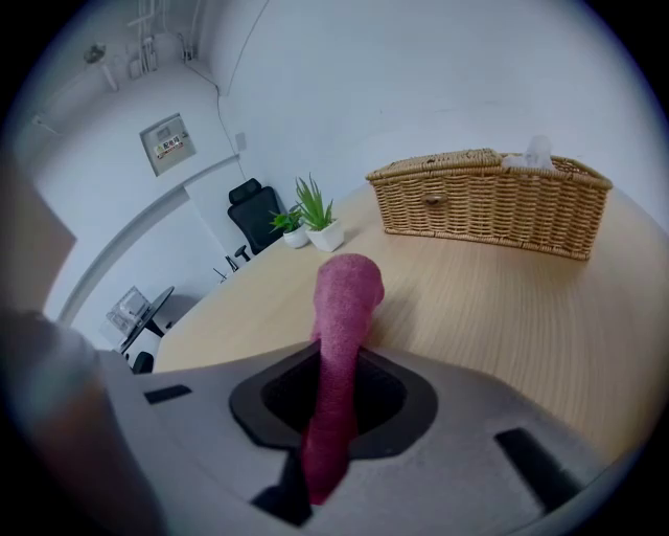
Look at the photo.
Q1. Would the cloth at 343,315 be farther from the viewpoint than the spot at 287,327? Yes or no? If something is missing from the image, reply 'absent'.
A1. No.

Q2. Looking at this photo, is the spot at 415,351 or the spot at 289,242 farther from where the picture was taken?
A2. spot at 289,242

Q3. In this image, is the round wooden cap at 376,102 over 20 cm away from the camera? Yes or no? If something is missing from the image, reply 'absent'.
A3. absent

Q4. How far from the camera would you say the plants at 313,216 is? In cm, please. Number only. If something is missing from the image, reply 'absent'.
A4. 25.6

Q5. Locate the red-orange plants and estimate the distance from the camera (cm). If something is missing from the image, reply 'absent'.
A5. absent

